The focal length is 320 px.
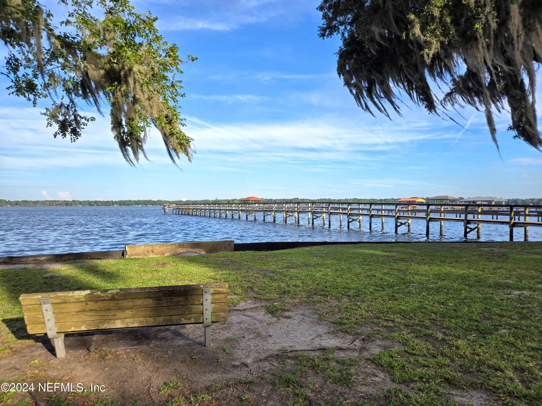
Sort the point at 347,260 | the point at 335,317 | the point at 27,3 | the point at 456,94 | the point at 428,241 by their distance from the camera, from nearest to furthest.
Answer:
the point at 335,317 → the point at 27,3 → the point at 456,94 → the point at 347,260 → the point at 428,241

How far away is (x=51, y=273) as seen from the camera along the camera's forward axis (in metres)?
6.78

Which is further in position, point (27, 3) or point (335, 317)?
point (27, 3)

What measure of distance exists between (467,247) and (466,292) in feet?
22.2

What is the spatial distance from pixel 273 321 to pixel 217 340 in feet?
2.79

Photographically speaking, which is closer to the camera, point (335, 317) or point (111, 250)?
point (335, 317)

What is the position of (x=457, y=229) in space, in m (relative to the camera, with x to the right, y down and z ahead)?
(19.29, 2.72, 32.75)

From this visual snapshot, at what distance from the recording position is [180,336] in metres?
3.69

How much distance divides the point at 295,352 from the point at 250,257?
19.9 ft

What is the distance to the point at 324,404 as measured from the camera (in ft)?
7.63

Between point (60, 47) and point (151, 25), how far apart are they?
6.09ft

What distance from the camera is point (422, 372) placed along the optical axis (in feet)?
8.94

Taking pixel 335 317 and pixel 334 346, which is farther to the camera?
pixel 335 317

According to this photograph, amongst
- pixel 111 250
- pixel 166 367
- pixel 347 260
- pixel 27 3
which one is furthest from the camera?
pixel 111 250

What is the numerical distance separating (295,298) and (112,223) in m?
46.1

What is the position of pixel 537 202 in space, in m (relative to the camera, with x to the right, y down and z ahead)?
(4.19, -0.01, 4.97)

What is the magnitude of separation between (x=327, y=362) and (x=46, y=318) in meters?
2.65

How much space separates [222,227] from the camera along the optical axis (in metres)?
34.3

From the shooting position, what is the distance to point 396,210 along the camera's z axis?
893 inches

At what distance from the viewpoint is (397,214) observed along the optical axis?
2381 cm

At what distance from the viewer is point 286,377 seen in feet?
8.82

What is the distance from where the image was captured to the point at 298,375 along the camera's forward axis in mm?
2736

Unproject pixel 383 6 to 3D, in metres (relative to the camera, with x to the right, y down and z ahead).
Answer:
(2.04, -3.58, 5.75)
